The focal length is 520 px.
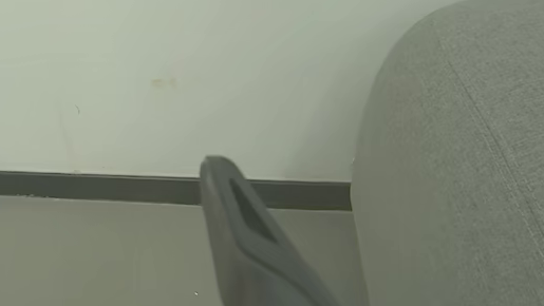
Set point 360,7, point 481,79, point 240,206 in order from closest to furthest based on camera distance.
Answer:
point 240,206, point 481,79, point 360,7

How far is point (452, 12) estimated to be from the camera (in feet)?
1.62

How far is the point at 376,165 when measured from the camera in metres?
0.51

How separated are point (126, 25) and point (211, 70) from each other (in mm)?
114

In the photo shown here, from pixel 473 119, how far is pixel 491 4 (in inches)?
6.11

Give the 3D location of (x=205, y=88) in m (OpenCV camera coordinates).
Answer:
(-0.079, -0.079, 0.631)

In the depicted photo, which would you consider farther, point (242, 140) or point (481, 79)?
point (242, 140)

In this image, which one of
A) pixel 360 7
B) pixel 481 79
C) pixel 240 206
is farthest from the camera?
pixel 360 7

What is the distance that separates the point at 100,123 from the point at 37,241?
19.6 cm

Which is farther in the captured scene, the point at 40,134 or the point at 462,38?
the point at 40,134

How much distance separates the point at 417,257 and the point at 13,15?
0.50m

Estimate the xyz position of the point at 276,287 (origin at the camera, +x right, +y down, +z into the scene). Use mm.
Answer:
(1, 20, 79)

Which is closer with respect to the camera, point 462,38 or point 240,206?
point 240,206

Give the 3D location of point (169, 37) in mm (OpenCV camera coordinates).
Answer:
(-116, -135, 592)

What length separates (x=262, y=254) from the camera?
84 millimetres

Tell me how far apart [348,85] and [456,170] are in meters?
0.28

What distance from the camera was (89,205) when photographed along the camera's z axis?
74.2 cm

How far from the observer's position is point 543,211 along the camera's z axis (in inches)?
11.80

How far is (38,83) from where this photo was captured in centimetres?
62.9

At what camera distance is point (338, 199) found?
2.385ft

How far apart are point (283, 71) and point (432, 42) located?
18.7 cm

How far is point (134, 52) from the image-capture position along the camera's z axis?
1.978 feet

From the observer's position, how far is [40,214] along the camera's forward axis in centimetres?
72.1
